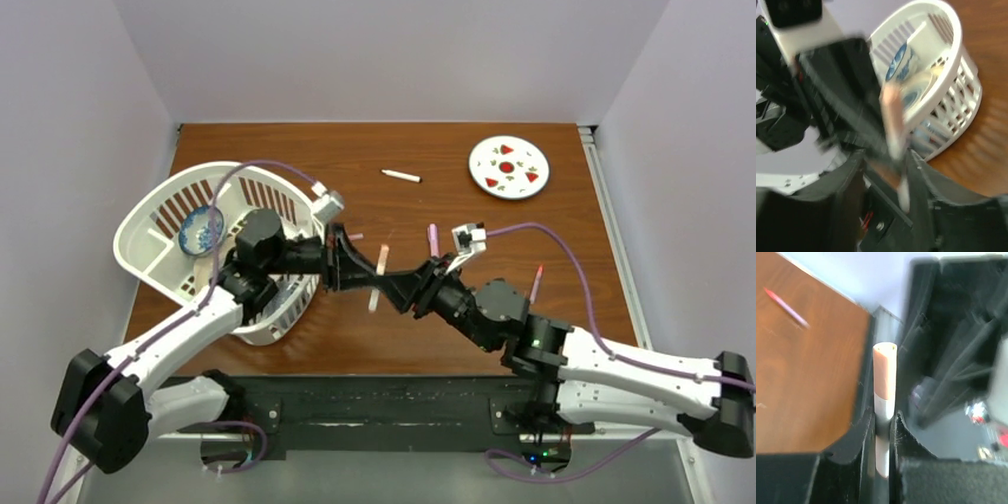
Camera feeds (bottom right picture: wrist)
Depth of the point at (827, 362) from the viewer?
About 47.4 cm from the camera.
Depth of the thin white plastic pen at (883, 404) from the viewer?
About 12.0 cm from the camera.
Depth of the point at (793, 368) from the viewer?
About 41.4 cm from the camera.
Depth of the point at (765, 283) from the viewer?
About 48.6 cm from the camera.
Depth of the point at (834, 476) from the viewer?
About 5.0 cm from the camera.
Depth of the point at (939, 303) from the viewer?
About 16.1 cm from the camera.
